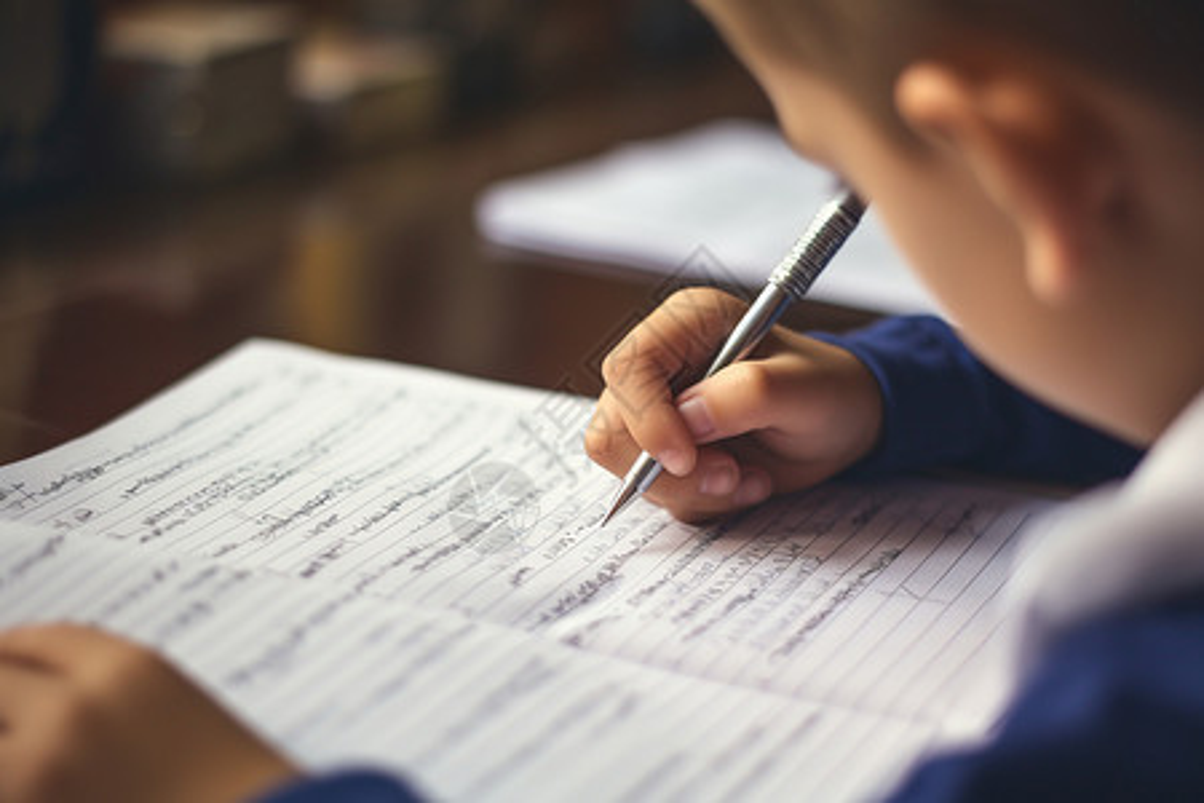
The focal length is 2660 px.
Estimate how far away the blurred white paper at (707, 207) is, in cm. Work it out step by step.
Opposite edges: (475, 224), (932, 302)
Real size ~ 18.9 cm
Size in pixels = sqrt((932 - 475)**2 + (302 - 224)**2) = 464 px
Depth = focal length * real size / size in pixels = 2660 * 18.9 / 464 = 108.3 cm
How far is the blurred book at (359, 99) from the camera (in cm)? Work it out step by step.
Opposite edges: (292, 89), (447, 89)
Real size ~ 7.3 cm
Size in pixels = 447 - 292 = 155 px
Depth = focal length * real size / size in pixels = 2660 * 7.3 / 155 = 125.3 cm
